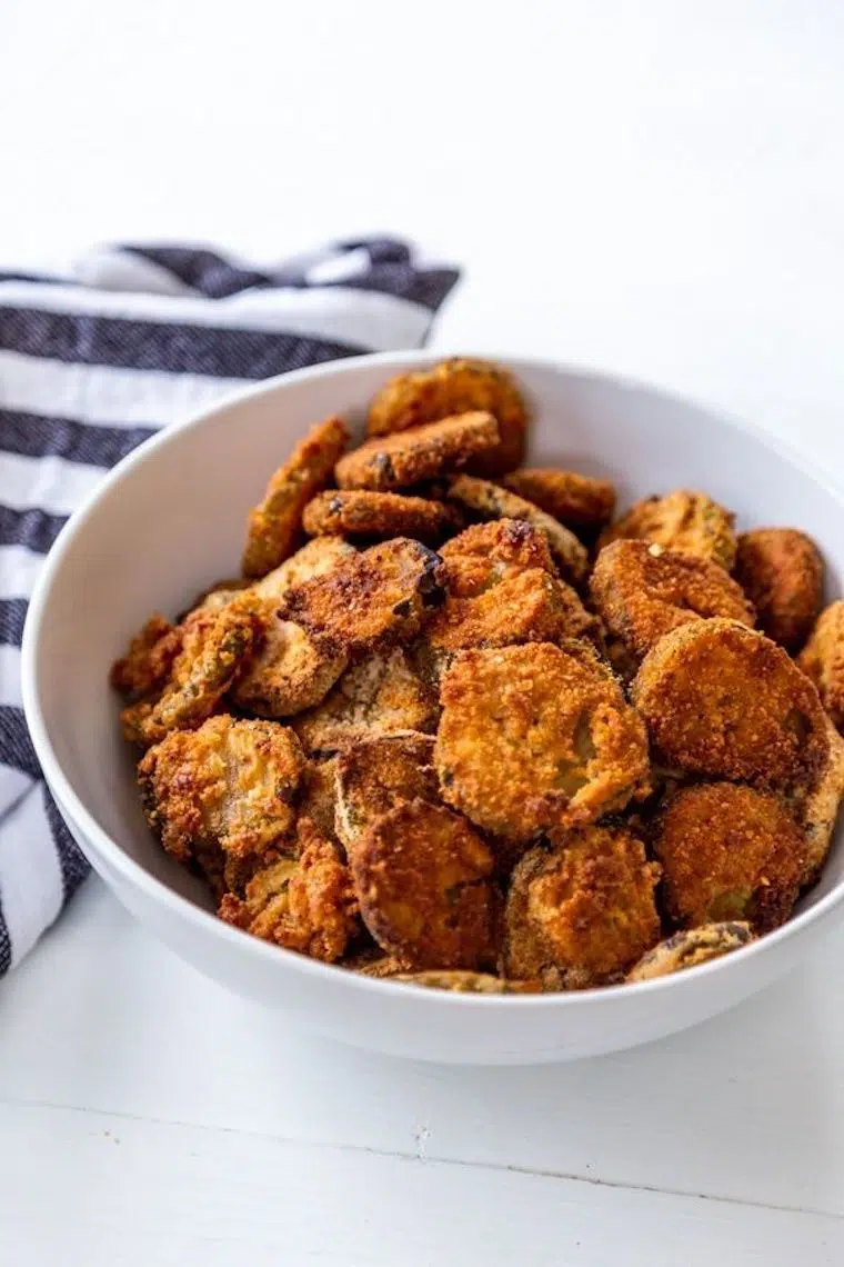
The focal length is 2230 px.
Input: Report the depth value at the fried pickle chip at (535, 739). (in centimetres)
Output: Approximately 42.8 cm.
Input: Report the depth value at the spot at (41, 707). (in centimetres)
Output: Approximately 44.7 cm.
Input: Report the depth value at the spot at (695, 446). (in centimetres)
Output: Approximately 51.7 cm.
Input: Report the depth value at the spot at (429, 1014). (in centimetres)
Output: Approximately 39.4 cm.
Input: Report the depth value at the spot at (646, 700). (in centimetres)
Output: Approximately 44.0 cm.
